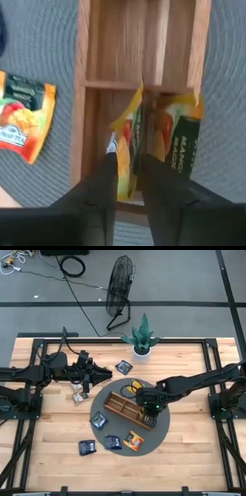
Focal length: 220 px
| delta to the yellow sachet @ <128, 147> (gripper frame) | left: 1 millimeter; up: 8 millimeters; forward: 0 millimeters |
